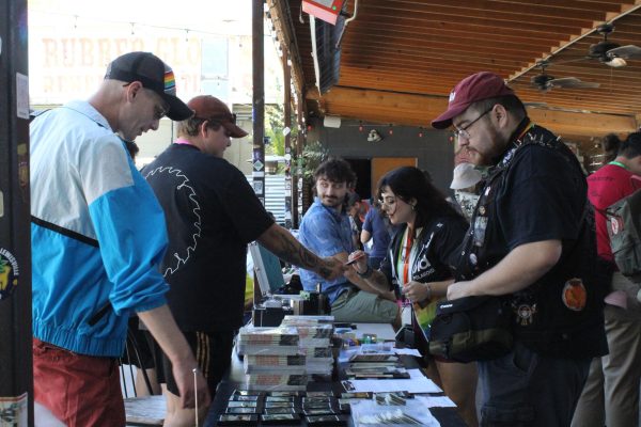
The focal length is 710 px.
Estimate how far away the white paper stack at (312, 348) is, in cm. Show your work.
Edge pixels: (308, 315), (308, 374)
True size ≈ 20.7 cm
Size in the image = 374 − 315 = 59 px
Depth = focal length × true size ÷ size in the image = 710 × 20.7 ÷ 59 = 249.1 cm
